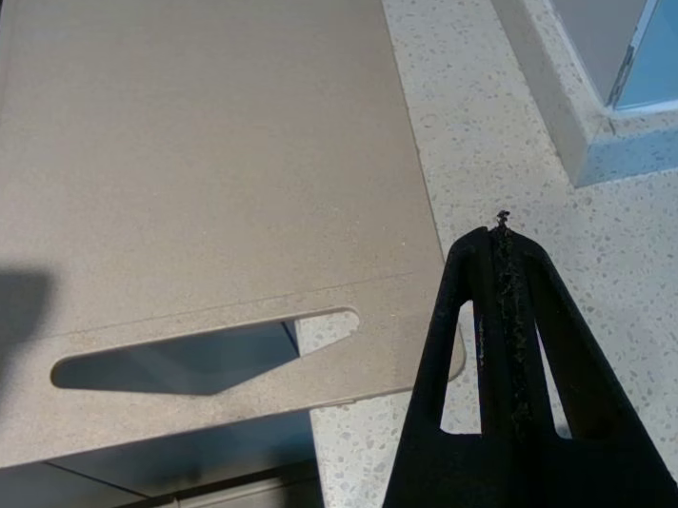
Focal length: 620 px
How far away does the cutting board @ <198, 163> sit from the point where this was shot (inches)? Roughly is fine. Approx. 14 inches
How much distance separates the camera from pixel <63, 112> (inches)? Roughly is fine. Approx. 15 inches
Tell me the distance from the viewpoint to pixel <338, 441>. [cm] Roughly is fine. Approx. 29 centimeters
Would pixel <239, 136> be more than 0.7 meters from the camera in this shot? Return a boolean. False
